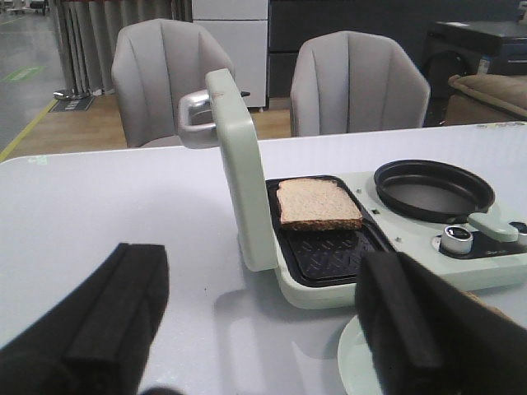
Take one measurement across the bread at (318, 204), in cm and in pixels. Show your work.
True size ≈ 10.2 cm
Opposite edges: (279, 204), (355, 204)
Size in pixels = 355 − 279 = 76 px
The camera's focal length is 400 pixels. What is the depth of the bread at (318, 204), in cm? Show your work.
Distance from the camera = focal length × true size ÷ size in pixels = 400 × 10.2 ÷ 76 = 53.7 cm
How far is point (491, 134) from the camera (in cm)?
99.2
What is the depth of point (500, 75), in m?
1.88
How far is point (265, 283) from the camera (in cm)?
51.2
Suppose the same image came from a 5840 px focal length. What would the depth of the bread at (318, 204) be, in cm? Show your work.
Distance from the camera = focal length × true size ÷ size in pixels = 5840 × 10.2 ÷ 76 = 783.8 cm
